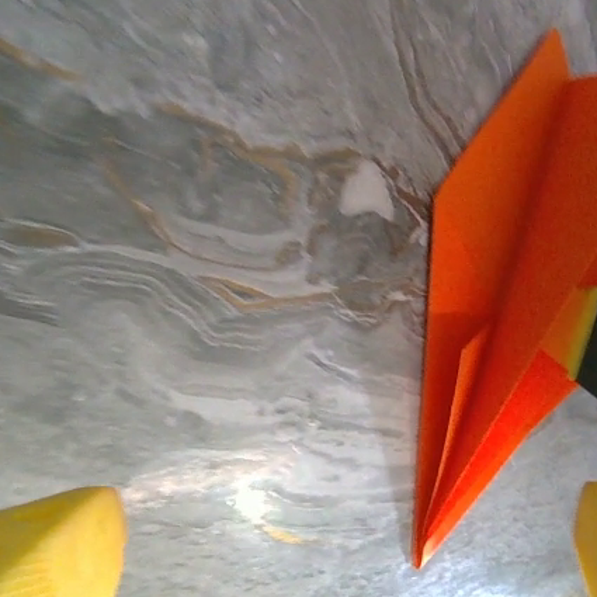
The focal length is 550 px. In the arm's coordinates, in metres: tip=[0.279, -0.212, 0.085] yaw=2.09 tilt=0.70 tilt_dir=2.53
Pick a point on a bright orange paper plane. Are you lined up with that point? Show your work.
Bright orange paper plane: at (538, 217)
Where the gripper would land if lowered straight down: (187, 403)
Gap right in the image ≈ 0.139 m
Gap up in the image ≈ 0.050 m
Image right, in the arm's axes = (cos(yaw), sin(yaw)) = (cos(2.09), sin(2.09)) = (-0.496, 0.868)
Image up, in the arm's axes = (-sin(yaw), cos(yaw)) = (-0.868, -0.496)
Move = gap right × image right + gap up × image up = 0.139 × (-0.496, 0.868) + 0.050 × (-0.868, -0.496) = (-0.112, 0.096) m
Target = tip + move = (0.279, -0.212) + (-0.112, 0.096) = (0.167, -0.116) m
Distance to move = √((-0.112)² + 0.096²) = 0.148 m
Lined up (within 0.02 m)? 0.148 ≥ 0.02, so no
